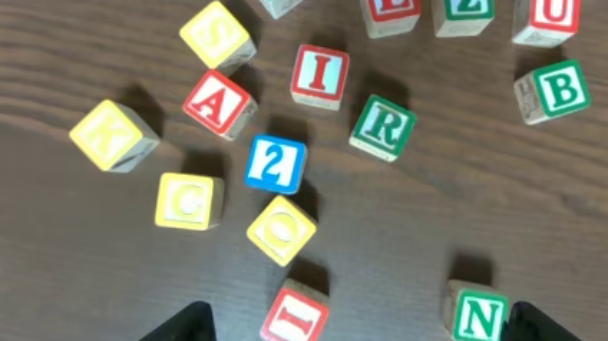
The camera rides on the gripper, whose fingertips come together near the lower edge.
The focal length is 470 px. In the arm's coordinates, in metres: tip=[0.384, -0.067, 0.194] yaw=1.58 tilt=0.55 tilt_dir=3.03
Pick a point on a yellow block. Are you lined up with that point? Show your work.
Yellow block: at (284, 228)
Where the gripper would land: (329, 245)
Gap right in the picture ~ -0.026 m
Gap up in the picture ~ 0.012 m
Picture right, in the arm's axes = (cos(yaw), sin(yaw)) = (cos(1.58), sin(1.58)) = (-0.009, 1.000)
Picture up, in the arm's axes = (-sin(yaw), cos(yaw)) = (-1.000, -0.009)
Move = gap right * picture right + gap up * picture up = -0.026 * (-0.009, 1.000) + 0.012 * (-1.000, -0.009) = (-0.012, -0.026) m
New position = tip + move = (0.384, -0.067) + (-0.012, -0.026) = (0.372, -0.093) m
Distance to move = sqrt((-0.012)**2 + (-0.026)**2) = 0.029 m
Lined up (within 0.02 m)? 0.029 >= 0.02, so no
